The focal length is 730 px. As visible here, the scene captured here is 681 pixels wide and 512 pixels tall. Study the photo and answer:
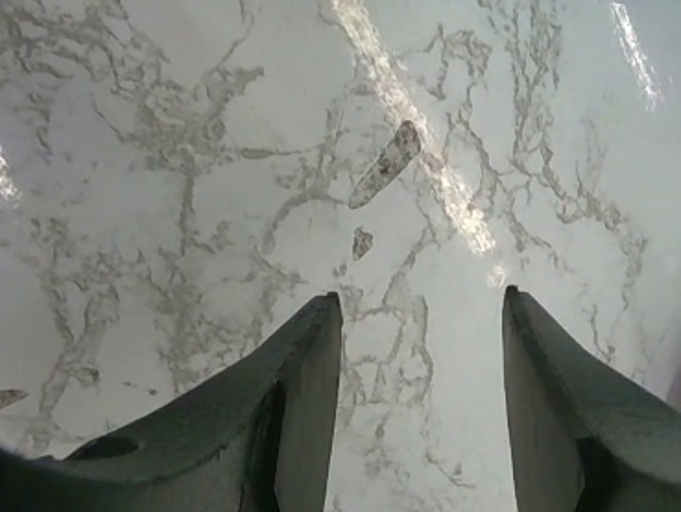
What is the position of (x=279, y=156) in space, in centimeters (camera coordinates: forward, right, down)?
(17.9, -1.4, -2.5)

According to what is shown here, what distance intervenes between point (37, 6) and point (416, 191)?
0.319 ft

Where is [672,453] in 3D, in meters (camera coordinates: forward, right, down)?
(0.068, 0.032, 0.019)

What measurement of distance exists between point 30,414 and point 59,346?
1.8 centimetres

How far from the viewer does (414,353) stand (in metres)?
0.209

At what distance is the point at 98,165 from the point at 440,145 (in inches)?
3.30

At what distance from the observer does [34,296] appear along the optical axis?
17.4 centimetres

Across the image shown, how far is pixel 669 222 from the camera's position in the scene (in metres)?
0.223

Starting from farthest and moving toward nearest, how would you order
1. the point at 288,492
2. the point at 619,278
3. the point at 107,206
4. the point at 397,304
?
1. the point at 619,278
2. the point at 397,304
3. the point at 107,206
4. the point at 288,492

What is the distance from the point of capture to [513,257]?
20.9 cm

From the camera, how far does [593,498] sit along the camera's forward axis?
67 millimetres

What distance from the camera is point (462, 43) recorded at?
0.183 metres

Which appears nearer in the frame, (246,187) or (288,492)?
(288,492)

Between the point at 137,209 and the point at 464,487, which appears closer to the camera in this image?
the point at 137,209

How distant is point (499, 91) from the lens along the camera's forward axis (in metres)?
0.191

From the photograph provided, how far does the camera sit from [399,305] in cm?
20.3

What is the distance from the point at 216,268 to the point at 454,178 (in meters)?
0.067

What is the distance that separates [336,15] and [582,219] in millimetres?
96

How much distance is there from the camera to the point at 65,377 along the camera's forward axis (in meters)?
0.182

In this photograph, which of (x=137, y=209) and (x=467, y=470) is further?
(x=467, y=470)

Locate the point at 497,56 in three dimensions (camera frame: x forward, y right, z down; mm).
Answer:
(187, 42, -53)

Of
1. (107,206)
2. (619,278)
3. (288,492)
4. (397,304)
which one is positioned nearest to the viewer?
(288,492)

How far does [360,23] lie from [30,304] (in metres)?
0.101
